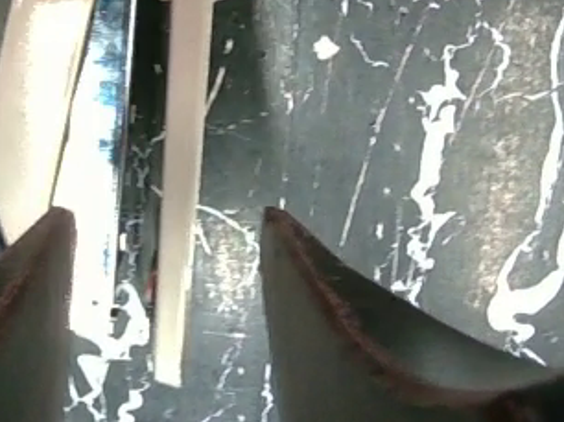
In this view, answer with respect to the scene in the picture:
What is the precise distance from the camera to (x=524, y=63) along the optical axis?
0.209 meters

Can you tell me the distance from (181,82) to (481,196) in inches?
4.06

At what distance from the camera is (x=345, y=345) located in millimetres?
84

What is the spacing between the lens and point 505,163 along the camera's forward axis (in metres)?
0.219

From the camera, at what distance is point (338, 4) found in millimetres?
194

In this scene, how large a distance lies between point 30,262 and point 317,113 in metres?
0.113

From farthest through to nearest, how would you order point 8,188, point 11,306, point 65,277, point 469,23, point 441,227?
point 441,227
point 469,23
point 8,188
point 65,277
point 11,306

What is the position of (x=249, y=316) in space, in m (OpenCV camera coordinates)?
(-0.010, 0.032, 0.224)

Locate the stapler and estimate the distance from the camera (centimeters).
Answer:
(118, 2), 16.3 centimeters

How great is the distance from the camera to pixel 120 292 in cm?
21.4

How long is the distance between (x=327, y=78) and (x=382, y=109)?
1.8 centimetres

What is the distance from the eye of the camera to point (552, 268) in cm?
23.4

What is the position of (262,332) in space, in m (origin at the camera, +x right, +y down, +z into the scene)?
(-0.007, 0.037, 0.227)

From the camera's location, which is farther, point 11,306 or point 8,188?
point 8,188

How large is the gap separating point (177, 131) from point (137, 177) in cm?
4.2

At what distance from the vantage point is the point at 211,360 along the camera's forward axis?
0.227 metres

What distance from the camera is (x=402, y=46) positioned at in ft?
0.661

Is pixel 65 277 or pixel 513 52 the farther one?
pixel 513 52

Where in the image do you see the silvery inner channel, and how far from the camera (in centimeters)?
[105, 83], 16.9 centimeters
